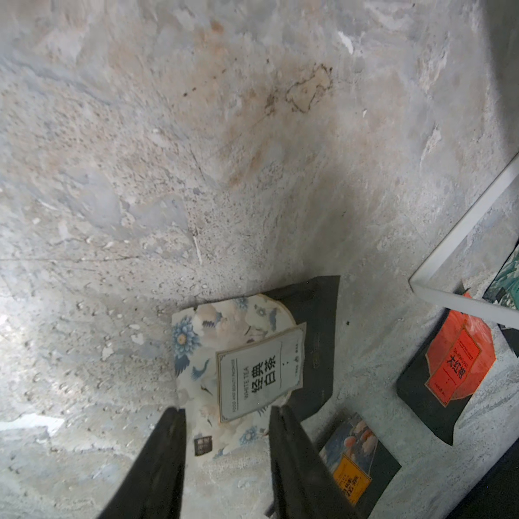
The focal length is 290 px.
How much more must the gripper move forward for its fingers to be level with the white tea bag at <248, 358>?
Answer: It's 4.7 centimeters.
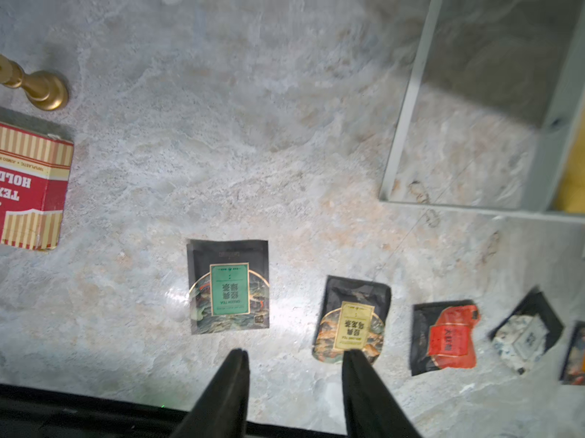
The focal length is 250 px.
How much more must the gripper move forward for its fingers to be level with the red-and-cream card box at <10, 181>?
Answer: It's 12.9 centimeters.
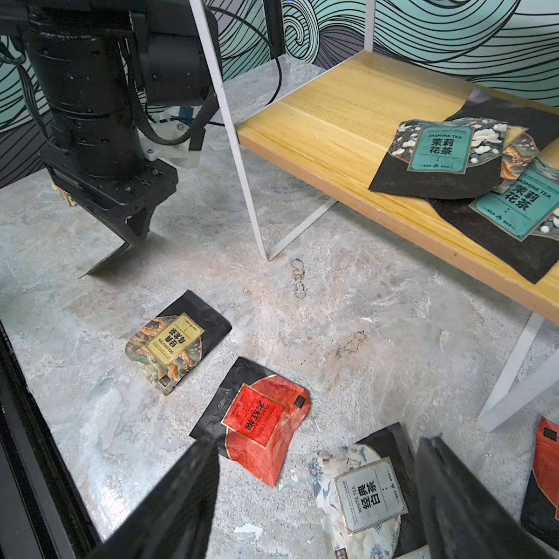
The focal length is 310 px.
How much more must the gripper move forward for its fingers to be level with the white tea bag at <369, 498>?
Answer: It's 8.6 centimeters.
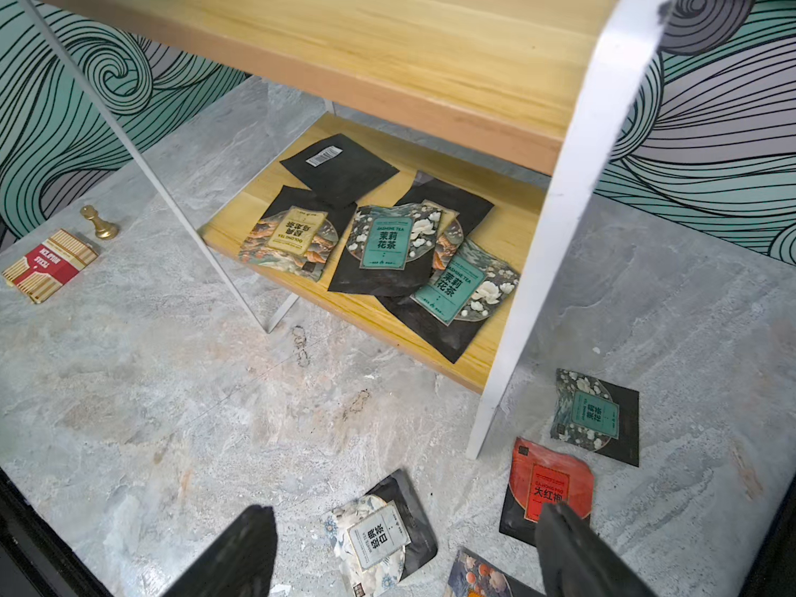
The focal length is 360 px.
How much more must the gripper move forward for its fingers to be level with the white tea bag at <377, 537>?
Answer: It's 15.6 centimeters.
